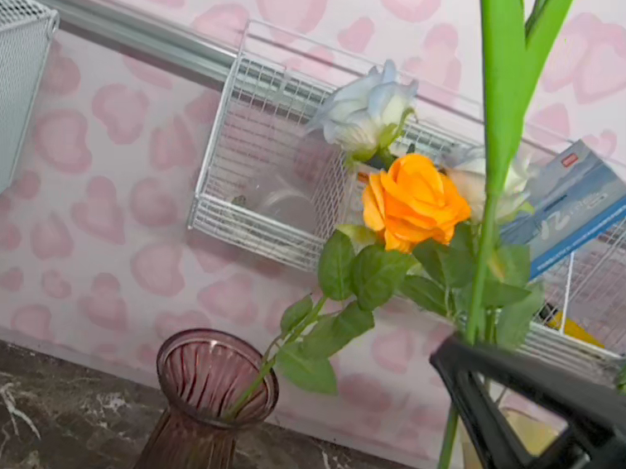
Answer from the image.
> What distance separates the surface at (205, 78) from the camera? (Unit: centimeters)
57.0 centimeters.
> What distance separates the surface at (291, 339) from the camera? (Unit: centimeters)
43.3 centimeters.
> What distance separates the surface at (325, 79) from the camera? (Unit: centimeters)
57.7 centimeters.
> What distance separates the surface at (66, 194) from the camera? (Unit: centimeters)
61.6 centimeters.
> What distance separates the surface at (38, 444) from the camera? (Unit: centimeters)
55.6 centimeters.
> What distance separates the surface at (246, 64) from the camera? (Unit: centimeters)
53.1 centimeters.
